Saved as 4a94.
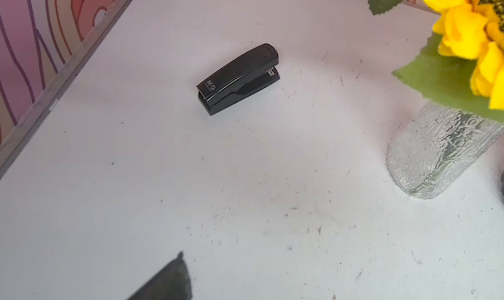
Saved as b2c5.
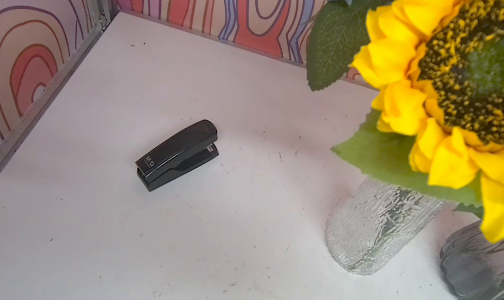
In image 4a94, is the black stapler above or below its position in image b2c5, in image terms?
Above.
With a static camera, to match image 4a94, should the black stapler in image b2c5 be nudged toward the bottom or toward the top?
Toward the top.
